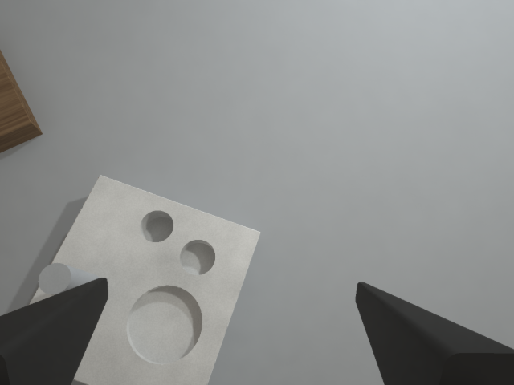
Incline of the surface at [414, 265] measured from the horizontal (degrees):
0
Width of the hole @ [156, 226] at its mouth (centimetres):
2.2
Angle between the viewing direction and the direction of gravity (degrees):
20
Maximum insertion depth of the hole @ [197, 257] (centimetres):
1.1
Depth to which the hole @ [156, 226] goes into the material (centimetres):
1.7
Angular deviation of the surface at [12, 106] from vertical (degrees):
90
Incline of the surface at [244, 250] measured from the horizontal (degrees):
0
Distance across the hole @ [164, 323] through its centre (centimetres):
4.5
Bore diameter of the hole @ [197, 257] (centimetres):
2.3
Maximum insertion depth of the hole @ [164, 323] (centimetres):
0.6
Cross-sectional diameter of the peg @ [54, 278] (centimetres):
1.5
